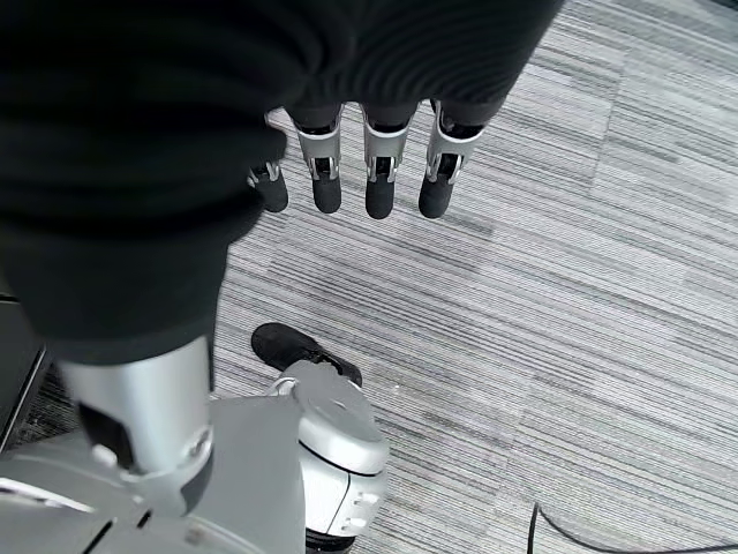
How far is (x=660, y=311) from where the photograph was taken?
570mm

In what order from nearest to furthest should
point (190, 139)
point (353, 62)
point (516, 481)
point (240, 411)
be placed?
point (190, 139) < point (353, 62) < point (240, 411) < point (516, 481)

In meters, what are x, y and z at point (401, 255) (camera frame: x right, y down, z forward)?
(0.081, -0.062, 0.585)

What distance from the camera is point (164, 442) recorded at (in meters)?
0.08

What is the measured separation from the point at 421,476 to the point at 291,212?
45.1 cm

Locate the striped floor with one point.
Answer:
(600, 290)

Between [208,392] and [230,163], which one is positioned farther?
[208,392]

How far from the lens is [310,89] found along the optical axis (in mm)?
79

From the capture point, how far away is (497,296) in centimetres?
57.4

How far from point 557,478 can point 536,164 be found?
1.606 ft

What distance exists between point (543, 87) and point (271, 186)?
676mm

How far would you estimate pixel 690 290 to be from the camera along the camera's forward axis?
57.5cm

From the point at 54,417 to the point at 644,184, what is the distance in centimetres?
99.3

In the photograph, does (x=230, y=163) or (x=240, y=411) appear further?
(x=240, y=411)

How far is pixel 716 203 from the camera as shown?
0.60 meters

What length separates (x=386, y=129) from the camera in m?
0.14

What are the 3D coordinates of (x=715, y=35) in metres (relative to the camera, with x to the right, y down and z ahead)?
(0.675, -0.480, 0.653)

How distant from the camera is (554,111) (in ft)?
2.06
